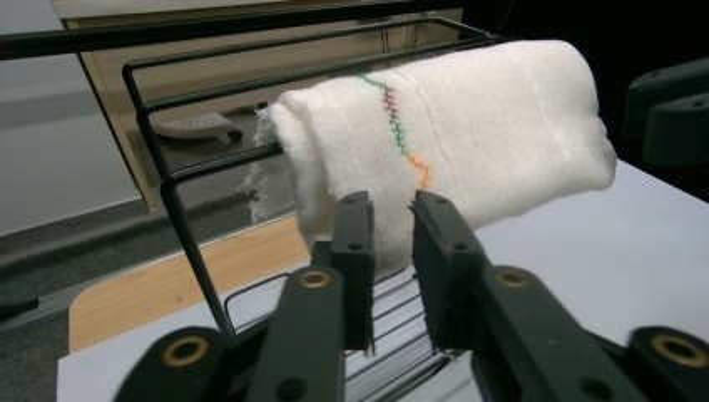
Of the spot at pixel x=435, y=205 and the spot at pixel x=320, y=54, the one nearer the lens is the spot at pixel x=435, y=205.
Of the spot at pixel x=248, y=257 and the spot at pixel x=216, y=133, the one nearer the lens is the spot at pixel x=248, y=257.
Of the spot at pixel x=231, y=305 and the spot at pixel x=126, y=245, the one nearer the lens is the spot at pixel x=231, y=305.
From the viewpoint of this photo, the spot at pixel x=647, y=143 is 13 cm away.
